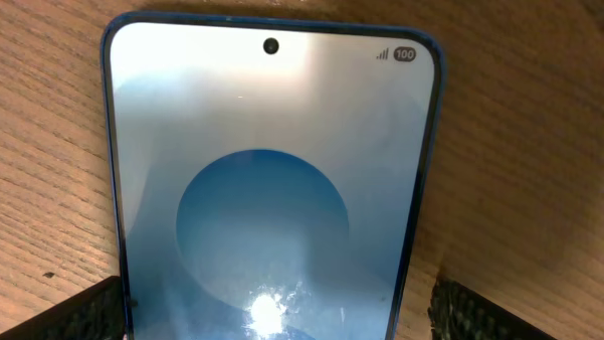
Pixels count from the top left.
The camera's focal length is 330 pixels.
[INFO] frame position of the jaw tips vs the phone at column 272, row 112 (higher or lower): lower
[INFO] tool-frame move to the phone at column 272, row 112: 0 centimetres left, 5 centimetres up and 1 centimetre forward
